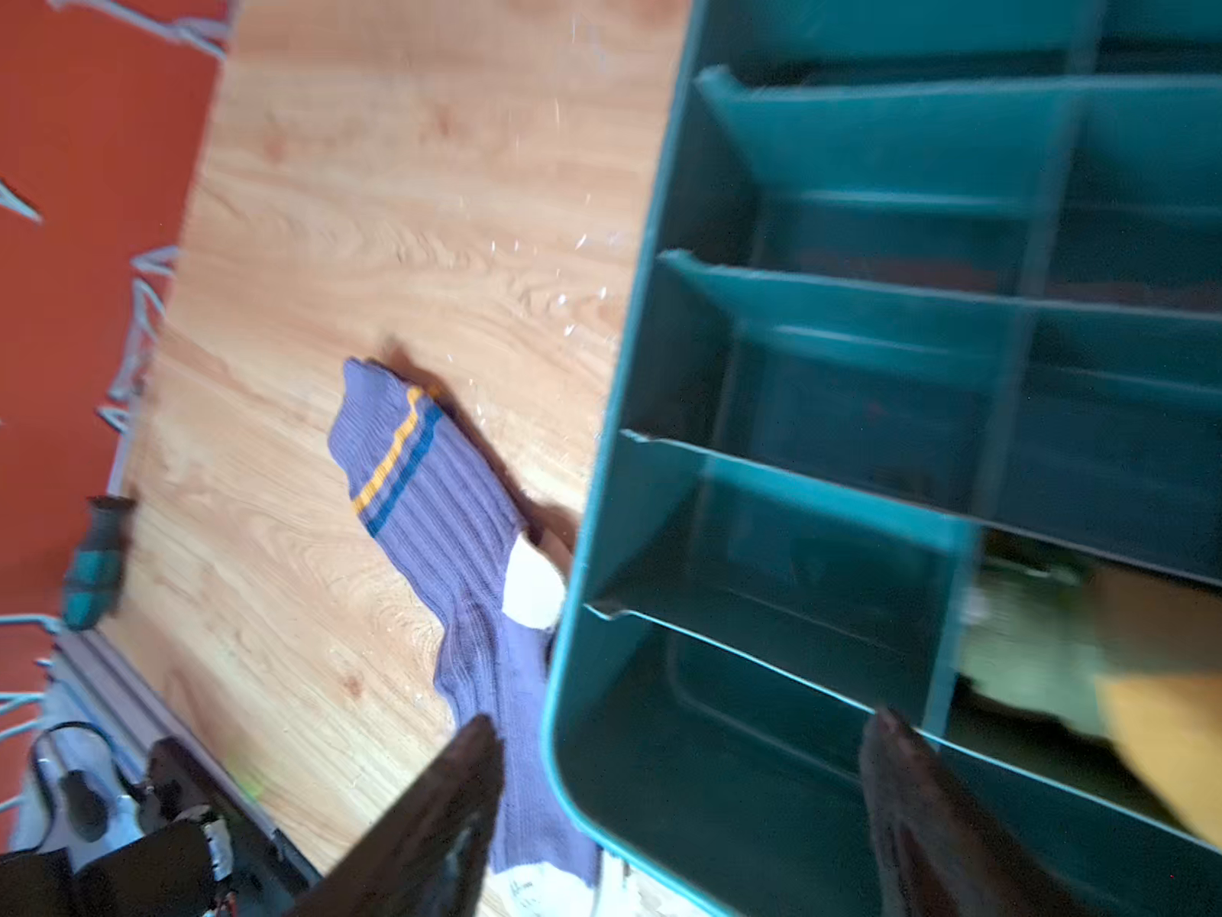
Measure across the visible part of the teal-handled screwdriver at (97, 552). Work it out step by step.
Real size ≈ 11.2 cm
Edge pixels: (85, 630), (106, 495)
Apparent size = √((106 - 85)² + (630 - 495)²) = 137 px
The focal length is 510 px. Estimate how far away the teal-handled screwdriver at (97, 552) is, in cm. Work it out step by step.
Distance = focal length · real size / apparent size = 510 · 11.2 / 137 = 41.7 cm
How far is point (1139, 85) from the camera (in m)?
0.138
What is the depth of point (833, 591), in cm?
21.9
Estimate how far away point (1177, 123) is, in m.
0.147
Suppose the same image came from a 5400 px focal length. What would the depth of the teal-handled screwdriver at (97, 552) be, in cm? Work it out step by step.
Distance = focal length · real size / apparent size = 5400 · 11.2 / 137 = 441.5 cm
